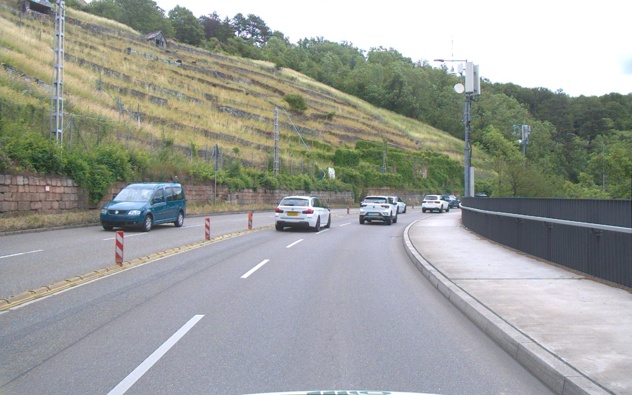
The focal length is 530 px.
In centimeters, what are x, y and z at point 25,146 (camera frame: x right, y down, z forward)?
(-1082, -167, 1942)

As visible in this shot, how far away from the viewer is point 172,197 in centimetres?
2222

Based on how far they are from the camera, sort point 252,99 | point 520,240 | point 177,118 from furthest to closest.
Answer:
point 252,99, point 177,118, point 520,240

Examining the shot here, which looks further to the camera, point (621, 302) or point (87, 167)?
point (87, 167)

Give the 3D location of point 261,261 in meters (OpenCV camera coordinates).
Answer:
(-1.40, 1.49, 12.45)

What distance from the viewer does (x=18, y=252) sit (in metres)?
13.0

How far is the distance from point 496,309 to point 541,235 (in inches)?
239

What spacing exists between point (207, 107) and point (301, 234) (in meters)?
47.7

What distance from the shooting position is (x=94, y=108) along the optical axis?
33215 millimetres

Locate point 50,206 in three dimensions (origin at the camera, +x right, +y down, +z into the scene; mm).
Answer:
(-10250, 446, 20108)

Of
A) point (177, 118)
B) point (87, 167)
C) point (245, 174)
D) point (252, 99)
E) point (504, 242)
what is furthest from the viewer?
point (252, 99)

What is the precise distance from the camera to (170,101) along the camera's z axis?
2306 inches

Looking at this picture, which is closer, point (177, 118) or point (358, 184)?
point (177, 118)

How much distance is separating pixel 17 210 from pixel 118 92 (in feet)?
117

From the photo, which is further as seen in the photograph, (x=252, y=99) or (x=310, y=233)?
(x=252, y=99)

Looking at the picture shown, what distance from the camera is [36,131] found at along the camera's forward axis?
20949 mm

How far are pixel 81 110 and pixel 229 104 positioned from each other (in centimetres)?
3743

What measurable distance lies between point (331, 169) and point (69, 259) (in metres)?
48.4

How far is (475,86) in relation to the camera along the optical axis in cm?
3507

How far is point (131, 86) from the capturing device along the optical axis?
192 ft

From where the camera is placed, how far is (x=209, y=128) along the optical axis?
5191 cm

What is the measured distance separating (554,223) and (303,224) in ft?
38.8

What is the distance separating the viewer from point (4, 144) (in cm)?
1807
